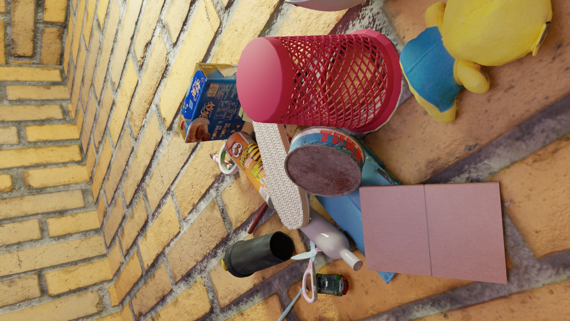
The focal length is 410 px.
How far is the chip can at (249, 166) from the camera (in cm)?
98.1
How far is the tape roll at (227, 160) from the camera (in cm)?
111.9
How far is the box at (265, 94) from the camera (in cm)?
93.3
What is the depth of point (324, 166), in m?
0.663
